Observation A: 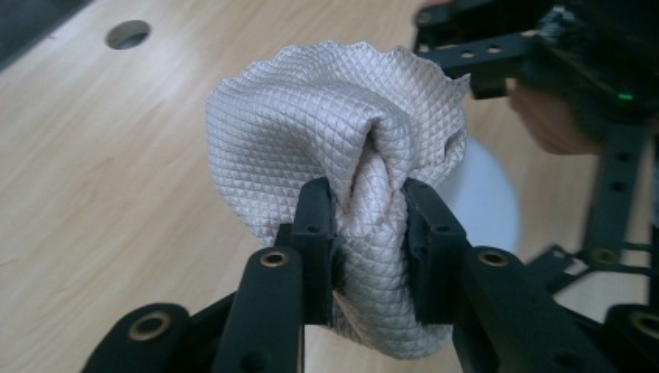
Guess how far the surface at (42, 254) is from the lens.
Roughly 0.255 meters from the viewpoint.
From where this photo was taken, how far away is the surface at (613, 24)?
0.102 meters from the camera.
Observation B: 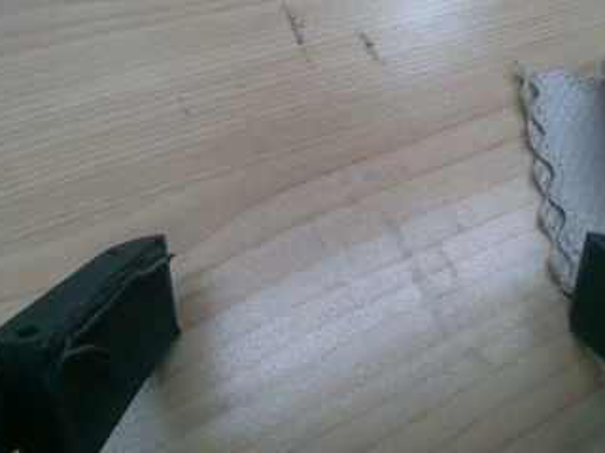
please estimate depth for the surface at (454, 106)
Its depth is about 0.124 meters.
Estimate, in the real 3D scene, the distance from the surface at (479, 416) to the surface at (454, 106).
My estimate is 0.088 meters.
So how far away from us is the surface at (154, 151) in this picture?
Depth: 0.124 meters.
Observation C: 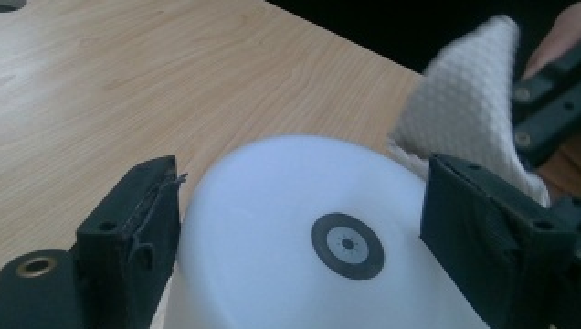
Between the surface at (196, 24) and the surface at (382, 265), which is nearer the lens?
Looks like the surface at (382, 265).
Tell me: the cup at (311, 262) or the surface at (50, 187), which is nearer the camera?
The cup at (311, 262) is in front.
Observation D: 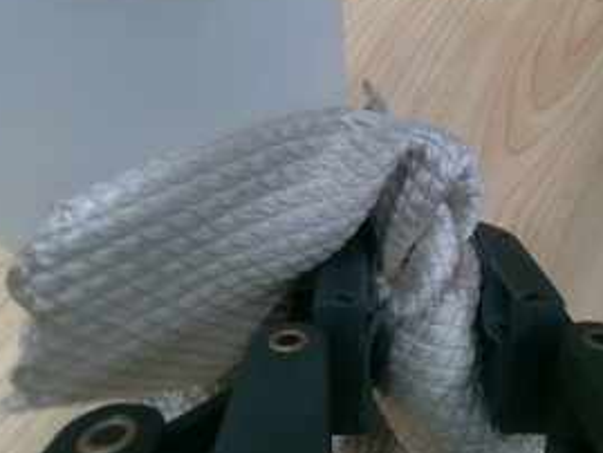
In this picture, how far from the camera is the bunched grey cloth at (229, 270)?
0.081 meters, roughly.
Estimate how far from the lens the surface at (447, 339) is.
Somewhere near 0.079 meters.
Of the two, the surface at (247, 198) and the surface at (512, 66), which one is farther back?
The surface at (512, 66) sits farther back.
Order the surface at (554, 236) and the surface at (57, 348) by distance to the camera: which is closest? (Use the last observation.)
The surface at (57, 348), by the look of it.
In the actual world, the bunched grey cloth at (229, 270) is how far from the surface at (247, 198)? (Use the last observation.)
My estimate is 0.012 meters.
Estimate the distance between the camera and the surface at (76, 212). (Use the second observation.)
I'd estimate 0.117 meters.
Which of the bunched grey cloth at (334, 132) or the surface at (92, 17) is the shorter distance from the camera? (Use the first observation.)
The bunched grey cloth at (334, 132).
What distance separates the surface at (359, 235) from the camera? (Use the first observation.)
Its depth is about 0.086 meters.
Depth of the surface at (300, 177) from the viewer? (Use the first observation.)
The depth is 0.110 meters.
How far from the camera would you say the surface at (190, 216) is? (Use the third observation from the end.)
The camera is 0.114 meters from the surface at (190, 216).
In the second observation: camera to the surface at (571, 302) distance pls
That's 0.093 meters.
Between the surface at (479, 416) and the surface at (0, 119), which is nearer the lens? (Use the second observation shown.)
The nearer one is the surface at (479, 416).
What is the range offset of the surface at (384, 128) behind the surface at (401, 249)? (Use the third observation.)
The surface at (384, 128) is 0.274 meters farther back.
